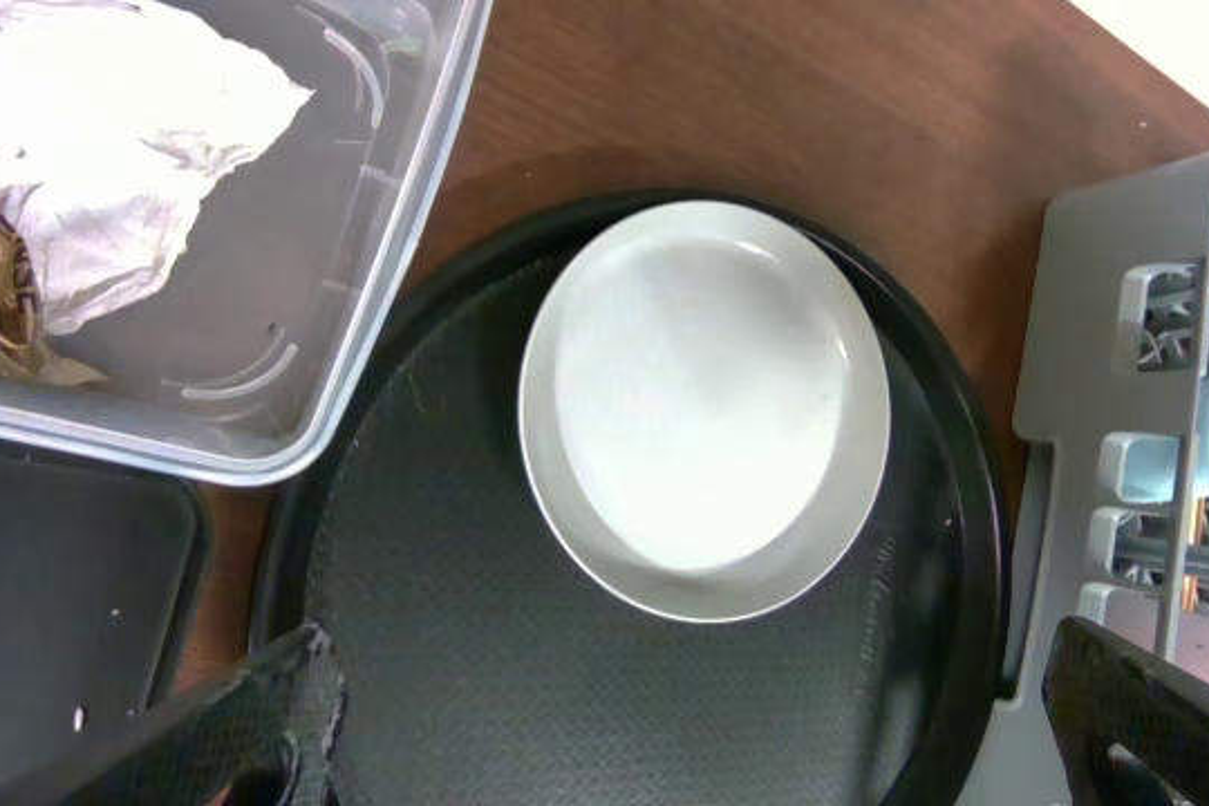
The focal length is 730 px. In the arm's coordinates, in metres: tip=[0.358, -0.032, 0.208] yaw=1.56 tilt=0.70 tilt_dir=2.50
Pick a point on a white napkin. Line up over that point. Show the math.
White napkin: pixel (133, 104)
Where the gripper would land: (455, 531)
Offset right in the picture: about -0.106 m
Offset up in the picture: about 0.136 m
Picture right, in the arm's axes = (cos(yaw), sin(yaw)) = (cos(1.56), sin(1.56)) = (0.011, 1.000)
Picture up, in the arm's axes = (-sin(yaw), cos(yaw)) = (-1.000, 0.011)
Move = offset right * picture right + offset up * picture up = -0.106 * (0.011, 1.000) + 0.136 * (-1.000, 0.011) = (-0.137, -0.105) m
Target = tip + move = (0.358, -0.032) + (-0.137, -0.105) = (0.221, -0.137) m
Distance to move = sqrt((-0.137)^2 + (-0.105)^2) = 0.173 m
Already lined up (within 0.02 m)? 0.173 >= 0.02, so no
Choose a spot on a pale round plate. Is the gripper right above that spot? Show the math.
Pale round plate: pixel (706, 377)
Where the gripper would land: (455, 531)
Offset right in the picture: about 0.111 m
Offset up in the picture: about 0.069 m
Picture right, in the arm's axes = (cos(yaw), sin(yaw)) = (cos(1.56), sin(1.56)) = (0.011, 1.000)
Picture up, in the arm's axes = (-sin(yaw), cos(yaw)) = (-1.000, 0.011)
Move = offset right * picture right + offset up * picture up = 0.111 * (0.011, 1.000) + 0.069 * (-1.000, 0.011) = (-0.068, 0.112) m
Target = tip + move = (0.358, -0.032) + (-0.068, 0.112) = (0.290, 0.080) m
Distance to move = sqrt((-0.068)^2 + 0.112^2) = 0.131 m
Lined up (within 0.02 m)? 0.131 >= 0.02, so no
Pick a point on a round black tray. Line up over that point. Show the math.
Round black tray: pixel (542, 697)
Where the gripper would land: (455, 531)
Offset right in the picture: about 0.038 m
Offset up in the picture: about -0.070 m
Picture right, in the arm's axes = (cos(yaw), sin(yaw)) = (cos(1.56), sin(1.56)) = (0.011, 1.000)
Picture up, in the arm's axes = (-sin(yaw), cos(yaw)) = (-1.000, 0.011)
Move = offset right * picture right + offset up * picture up = 0.038 * (0.011, 1.000) + (-0.070) * (-1.000, 0.011) = (0.070, 0.037) m
Target = tip + move = (0.358, -0.032) + (0.070, 0.037) = (0.428, 0.005) m
Distance to move = sqrt(0.070^2 + 0.037^2) = 0.079 m
Already lined up (within 0.02 m)? 0.079 >= 0.02, so no
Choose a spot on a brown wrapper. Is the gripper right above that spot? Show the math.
Brown wrapper: pixel (19, 357)
Where the gripper would land: (455, 531)
Offset right in the picture: about -0.125 m
Offset up in the picture: about 0.055 m
Picture right, in the arm's axes = (cos(yaw), sin(yaw)) = (cos(1.56), sin(1.56)) = (0.011, 1.000)
Picture up, in the arm's axes = (-sin(yaw), cos(yaw)) = (-1.000, 0.011)
Move = offset right * picture right + offset up * picture up = -0.125 * (0.011, 1.000) + 0.055 * (-1.000, 0.011) = (-0.056, -0.124) m
Target = tip + move = (0.358, -0.032) + (-0.056, -0.124) = (0.302, -0.156) m
Distance to move = sqrt((-0.056)^2 + (-0.124)^2) = 0.136 m
Lined up (within 0.02 m)? 0.136 >= 0.02, so no
